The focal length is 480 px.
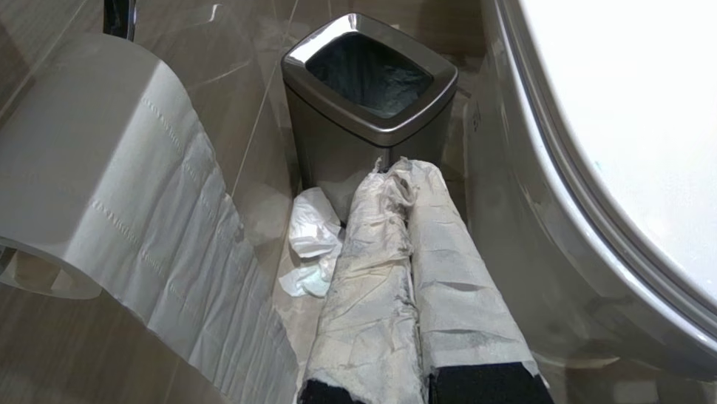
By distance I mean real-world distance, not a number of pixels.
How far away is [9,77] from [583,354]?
669mm

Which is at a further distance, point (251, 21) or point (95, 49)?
point (251, 21)

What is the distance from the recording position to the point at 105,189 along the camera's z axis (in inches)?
7.25

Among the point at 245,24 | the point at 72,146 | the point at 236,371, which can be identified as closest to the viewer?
the point at 72,146

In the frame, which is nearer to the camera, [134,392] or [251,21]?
[134,392]

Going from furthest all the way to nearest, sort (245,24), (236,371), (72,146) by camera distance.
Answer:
(245,24), (236,371), (72,146)

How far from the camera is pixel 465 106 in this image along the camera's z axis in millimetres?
1075

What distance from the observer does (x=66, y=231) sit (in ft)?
0.551

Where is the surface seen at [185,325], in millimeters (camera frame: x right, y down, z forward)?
(-97, 69, 265)

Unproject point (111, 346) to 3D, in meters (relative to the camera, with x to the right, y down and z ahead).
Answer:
(-0.186, 0.109, 0.355)

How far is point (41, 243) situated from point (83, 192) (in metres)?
0.024

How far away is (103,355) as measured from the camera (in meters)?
0.345

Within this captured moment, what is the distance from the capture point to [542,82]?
435 mm

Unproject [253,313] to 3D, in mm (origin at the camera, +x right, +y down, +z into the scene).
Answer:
(-85, 90, 386)

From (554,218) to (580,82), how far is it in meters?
0.121

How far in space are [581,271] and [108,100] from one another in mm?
373

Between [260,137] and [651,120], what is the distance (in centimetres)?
46.8

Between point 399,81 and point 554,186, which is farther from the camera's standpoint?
point 399,81

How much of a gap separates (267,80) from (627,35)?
45.1cm

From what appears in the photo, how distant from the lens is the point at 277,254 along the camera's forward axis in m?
0.807

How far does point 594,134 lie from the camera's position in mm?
390

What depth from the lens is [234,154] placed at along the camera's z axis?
571 mm

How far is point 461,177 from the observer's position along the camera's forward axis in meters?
0.944
